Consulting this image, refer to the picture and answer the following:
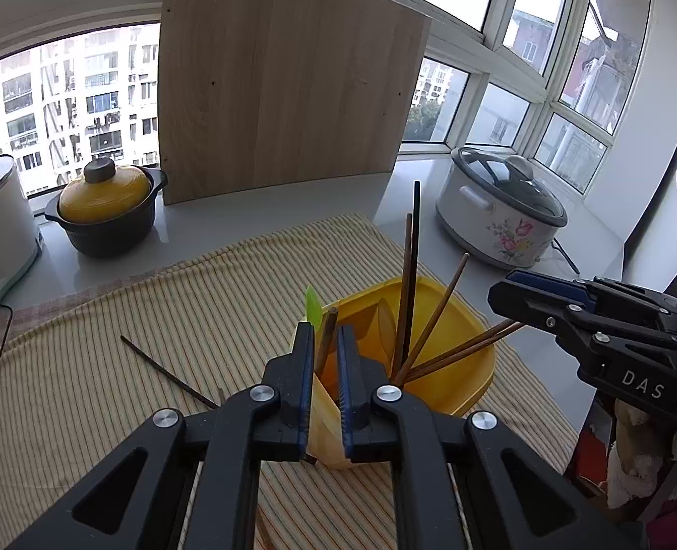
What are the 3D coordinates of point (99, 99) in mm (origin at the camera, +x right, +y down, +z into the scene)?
(-405, -291, 343)

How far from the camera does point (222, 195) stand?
522 mm

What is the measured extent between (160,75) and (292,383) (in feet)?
1.540

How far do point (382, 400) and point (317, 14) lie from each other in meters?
0.561

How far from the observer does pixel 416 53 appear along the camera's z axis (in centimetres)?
54.5

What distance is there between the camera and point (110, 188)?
31.7 centimetres

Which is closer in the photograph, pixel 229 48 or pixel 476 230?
pixel 229 48

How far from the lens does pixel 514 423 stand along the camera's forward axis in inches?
12.58

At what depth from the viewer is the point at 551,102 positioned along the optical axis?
1.153m

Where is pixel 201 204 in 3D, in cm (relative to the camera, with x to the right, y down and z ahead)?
(-23.8, -12.1, 49.2)

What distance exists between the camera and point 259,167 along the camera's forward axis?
536mm

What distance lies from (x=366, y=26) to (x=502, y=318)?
1.899ft

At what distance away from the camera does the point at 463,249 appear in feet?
1.894

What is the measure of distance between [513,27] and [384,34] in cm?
80.4

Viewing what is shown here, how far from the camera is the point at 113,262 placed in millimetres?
354

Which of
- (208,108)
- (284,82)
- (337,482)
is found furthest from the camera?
(284,82)

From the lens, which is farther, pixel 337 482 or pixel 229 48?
pixel 229 48

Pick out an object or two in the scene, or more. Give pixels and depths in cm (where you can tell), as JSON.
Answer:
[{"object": "dark chopstick", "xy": [161, 370], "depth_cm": 27.1}, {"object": "striped cloth", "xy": [121, 390], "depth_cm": 24.4}, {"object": "yellow container", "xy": [469, 334], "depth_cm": 24.0}, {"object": "brown chopstick", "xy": [328, 322]}]
